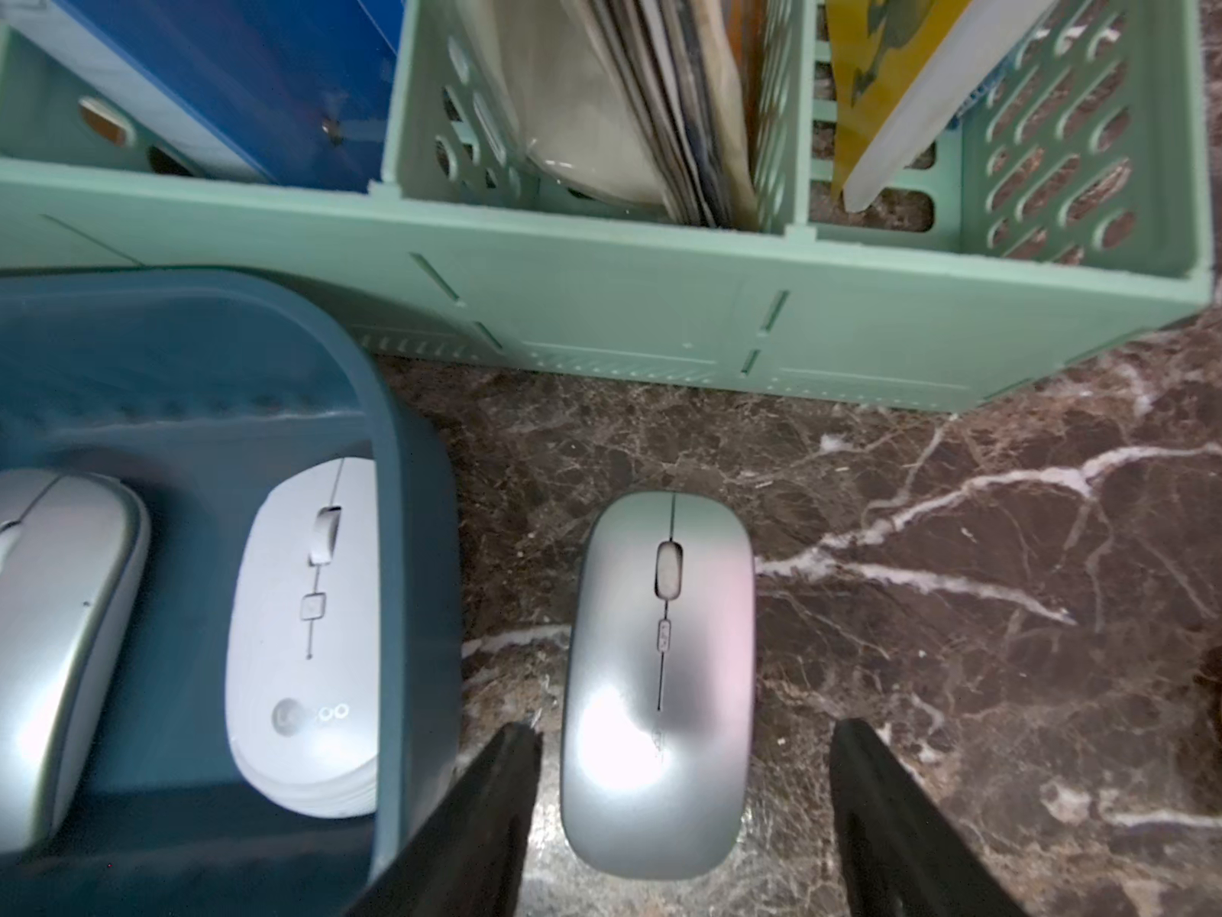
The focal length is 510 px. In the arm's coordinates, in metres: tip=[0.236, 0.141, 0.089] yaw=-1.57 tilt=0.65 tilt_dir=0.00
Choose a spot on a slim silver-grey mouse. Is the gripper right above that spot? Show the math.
Slim silver-grey mouse: at (659, 695)
Going straight down, the gripper lands at: (680, 682)
Error right in the picture ≈ -0.006 m
Error up in the picture ≈ -0.003 m
Picture right, in the arm's axes = (cos(yaw), sin(yaw)) = (cos(-1.57), sin(-1.57)) = (0.001, -1.000)
Picture up, in the arm's axes = (-sin(yaw), cos(yaw)) = (1.000, 0.001)
Move = error right × picture right + error up × picture up = -0.006 × (0.001, -1.000) + (-0.003) × (1.000, 0.001) = (-0.003, 0.006) m
Target = tip + move = (0.236, 0.141) + (-0.003, 0.006) = (0.233, 0.147) m
Distance to move = √((-0.003)² + 0.006²) = 0.007 m
Lined up (within 0.02 m)? 0.007 < 0.02, so yes
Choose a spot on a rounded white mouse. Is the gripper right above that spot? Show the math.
Rounded white mouse: at (302, 670)
Going straight down, the gripper lands at: (680, 682)
Error right in the picture ≈ -0.103 m
Error up in the picture ≈ 0.005 m
Picture right, in the arm's axes = (cos(yaw), sin(yaw)) = (cos(-1.57), sin(-1.57)) = (0.001, -1.000)
Picture up, in the arm's axes = (-sin(yaw), cos(yaw)) = (1.000, 0.001)
Move = error right × picture right + error up × picture up = -0.103 × (0.001, -1.000) + 0.005 × (1.000, 0.001) = (0.005, 0.103) m
Target = tip + move = (0.236, 0.141) + (0.005, 0.103) = (0.241, 0.244) m
Distance to move = √(0.005² + 0.103²) = 0.103 m
Lined up (within 0.02 m)? 0.103 ≥ 0.02, so no
